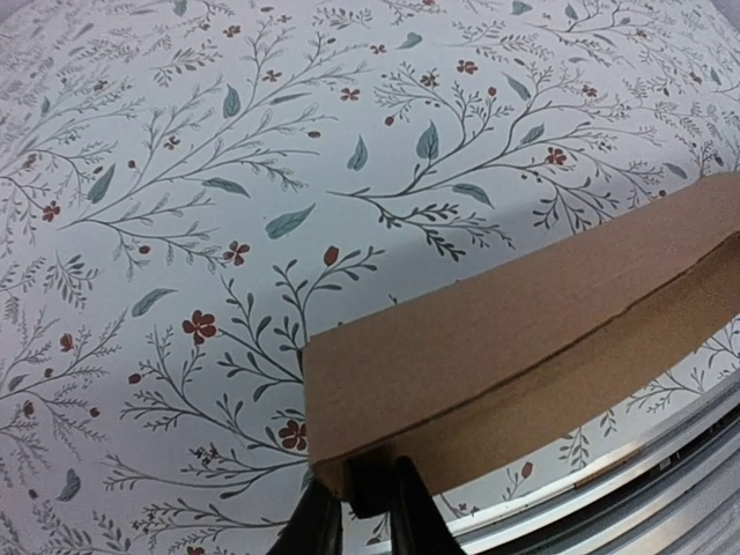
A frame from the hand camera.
hand lateral shift for the cardboard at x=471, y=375 ... Right 0.022 m
